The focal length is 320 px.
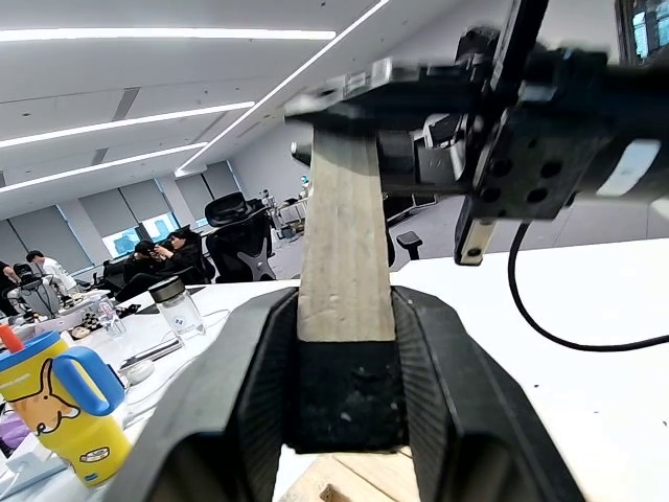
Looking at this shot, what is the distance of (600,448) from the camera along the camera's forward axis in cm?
24.0

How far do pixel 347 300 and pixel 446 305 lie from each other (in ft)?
0.09

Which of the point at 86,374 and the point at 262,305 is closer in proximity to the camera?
the point at 262,305

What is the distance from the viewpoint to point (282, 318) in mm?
76

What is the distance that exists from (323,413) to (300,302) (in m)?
0.03

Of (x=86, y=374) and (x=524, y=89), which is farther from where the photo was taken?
(x=86, y=374)

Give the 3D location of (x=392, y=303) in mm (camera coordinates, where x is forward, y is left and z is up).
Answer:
(90, -15, -9)

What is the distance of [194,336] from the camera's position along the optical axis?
0.67m

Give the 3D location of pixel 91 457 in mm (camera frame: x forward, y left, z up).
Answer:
(417, 331, -244)

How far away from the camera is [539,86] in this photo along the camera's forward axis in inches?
5.13

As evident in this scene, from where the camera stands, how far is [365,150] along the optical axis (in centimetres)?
13.3

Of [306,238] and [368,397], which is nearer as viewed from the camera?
[368,397]

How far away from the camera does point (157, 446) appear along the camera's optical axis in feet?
0.16

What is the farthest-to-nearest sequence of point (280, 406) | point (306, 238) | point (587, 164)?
point (587, 164) → point (306, 238) → point (280, 406)

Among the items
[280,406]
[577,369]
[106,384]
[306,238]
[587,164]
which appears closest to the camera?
[280,406]

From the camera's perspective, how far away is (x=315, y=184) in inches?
4.85

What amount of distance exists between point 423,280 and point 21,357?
2.024ft

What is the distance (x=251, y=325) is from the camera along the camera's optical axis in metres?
0.07

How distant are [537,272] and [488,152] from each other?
454 mm

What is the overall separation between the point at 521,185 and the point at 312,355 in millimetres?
126

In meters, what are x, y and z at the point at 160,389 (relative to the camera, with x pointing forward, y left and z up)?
(0.628, 0.357, -0.230)

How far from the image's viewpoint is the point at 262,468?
63 mm

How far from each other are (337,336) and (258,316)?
23 mm
